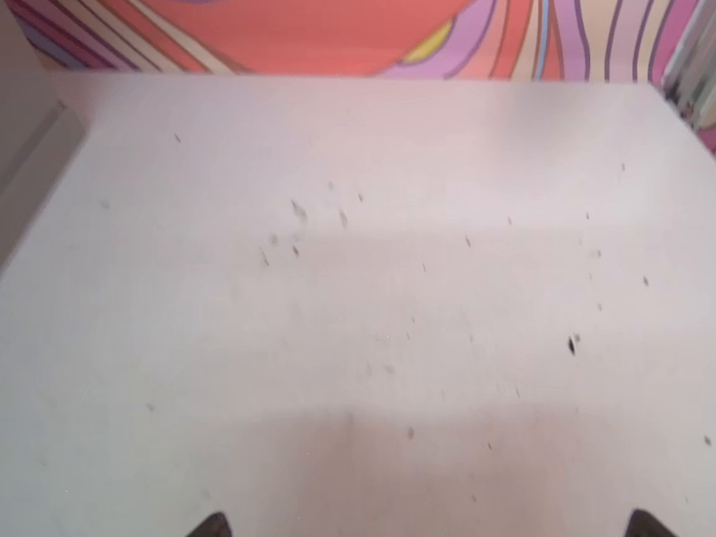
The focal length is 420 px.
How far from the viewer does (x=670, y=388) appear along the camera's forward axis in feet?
0.56

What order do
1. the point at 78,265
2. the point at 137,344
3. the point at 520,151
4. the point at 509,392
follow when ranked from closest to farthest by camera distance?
the point at 509,392
the point at 137,344
the point at 78,265
the point at 520,151

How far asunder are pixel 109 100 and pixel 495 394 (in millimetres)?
331

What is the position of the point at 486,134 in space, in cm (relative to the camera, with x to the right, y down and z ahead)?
(9.9, -9.4, 30.9)

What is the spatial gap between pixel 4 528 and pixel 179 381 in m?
0.07

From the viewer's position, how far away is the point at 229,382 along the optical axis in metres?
0.19

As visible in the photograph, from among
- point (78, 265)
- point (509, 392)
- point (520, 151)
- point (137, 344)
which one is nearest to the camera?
point (509, 392)

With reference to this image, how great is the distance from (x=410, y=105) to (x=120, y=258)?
0.726ft

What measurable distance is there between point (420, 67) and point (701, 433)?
1.144 feet

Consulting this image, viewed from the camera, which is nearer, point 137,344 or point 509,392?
point 509,392

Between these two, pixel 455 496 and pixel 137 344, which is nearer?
pixel 455 496

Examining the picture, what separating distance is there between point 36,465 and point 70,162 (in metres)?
0.19

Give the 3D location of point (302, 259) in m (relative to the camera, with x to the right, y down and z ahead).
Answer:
(-0.028, -0.004, 0.234)

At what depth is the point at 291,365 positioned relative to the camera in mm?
193

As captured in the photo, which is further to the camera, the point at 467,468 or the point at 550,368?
the point at 550,368

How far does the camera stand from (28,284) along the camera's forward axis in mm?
231

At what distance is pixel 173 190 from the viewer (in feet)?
0.90

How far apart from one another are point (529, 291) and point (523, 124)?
0.526 ft

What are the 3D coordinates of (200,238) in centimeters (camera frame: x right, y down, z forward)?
(-8.4, -1.4, 24.7)

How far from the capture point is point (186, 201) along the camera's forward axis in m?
0.27

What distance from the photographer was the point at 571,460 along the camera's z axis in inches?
6.14

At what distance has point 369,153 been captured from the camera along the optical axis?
0.967ft

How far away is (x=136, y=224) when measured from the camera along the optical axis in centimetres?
25.6
